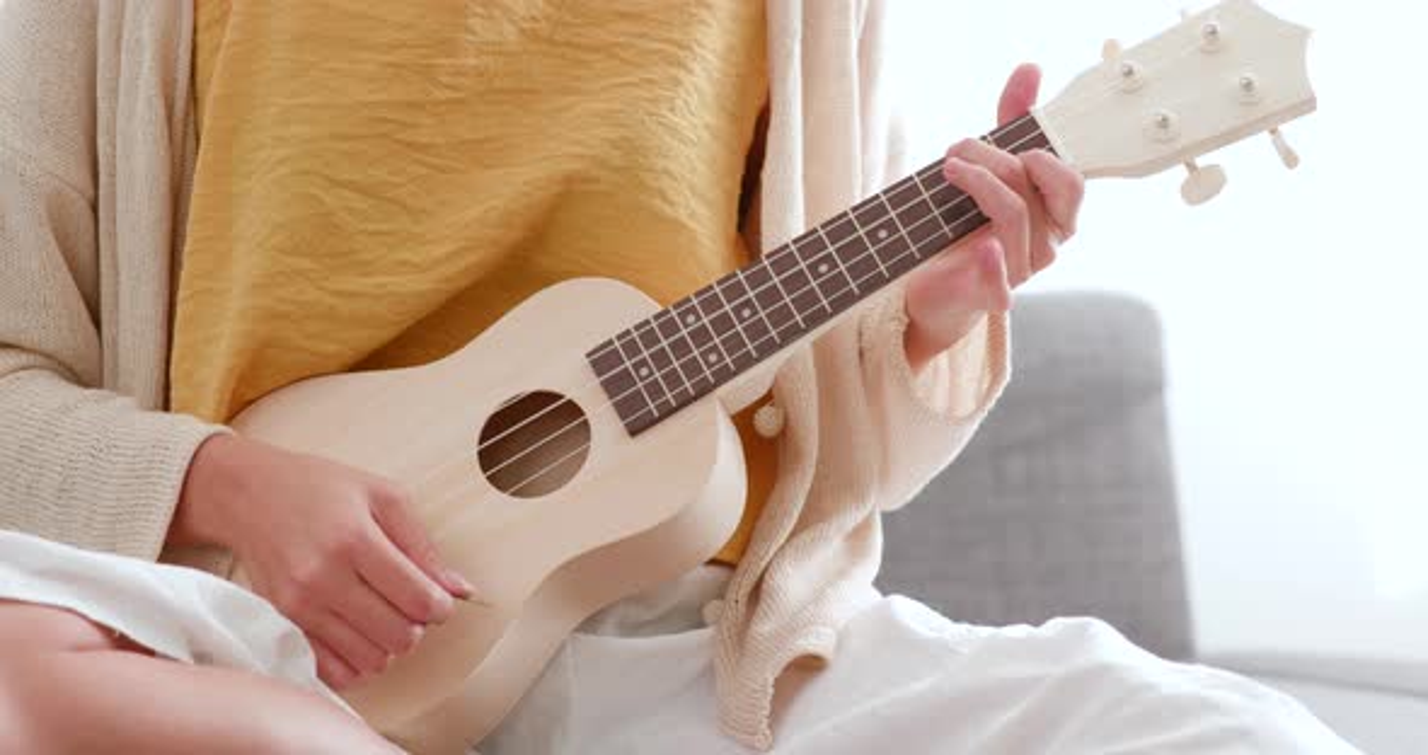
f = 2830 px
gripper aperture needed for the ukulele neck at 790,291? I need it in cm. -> 3.8
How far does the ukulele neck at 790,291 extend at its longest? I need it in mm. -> 217
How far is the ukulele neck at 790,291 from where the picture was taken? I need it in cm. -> 121.5
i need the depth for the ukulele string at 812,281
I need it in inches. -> 47.8
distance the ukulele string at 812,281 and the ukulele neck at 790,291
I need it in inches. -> 0.4
